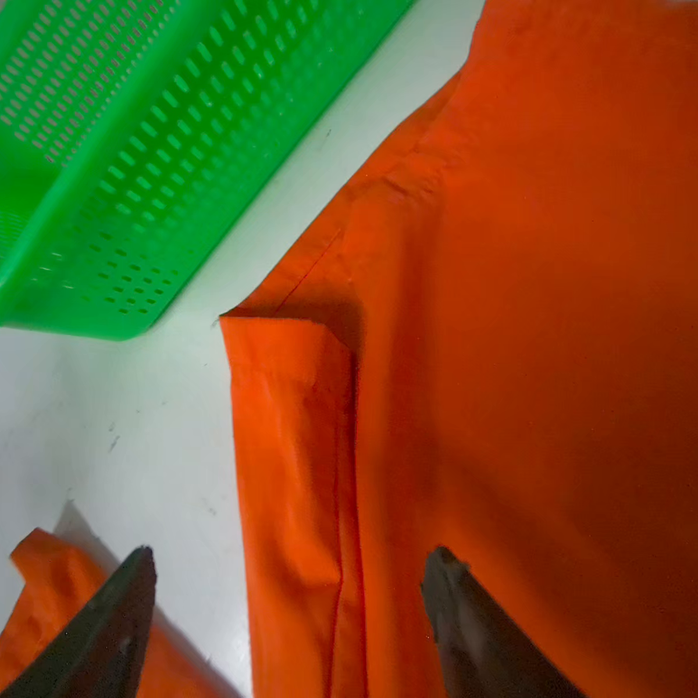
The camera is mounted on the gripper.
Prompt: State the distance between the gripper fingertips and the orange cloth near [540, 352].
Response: 4.3 in

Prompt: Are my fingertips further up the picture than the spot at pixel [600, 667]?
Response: yes

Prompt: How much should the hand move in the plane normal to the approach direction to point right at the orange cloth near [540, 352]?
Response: 3.5 in to the right; 0.9 in up

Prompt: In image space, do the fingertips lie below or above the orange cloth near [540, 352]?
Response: below

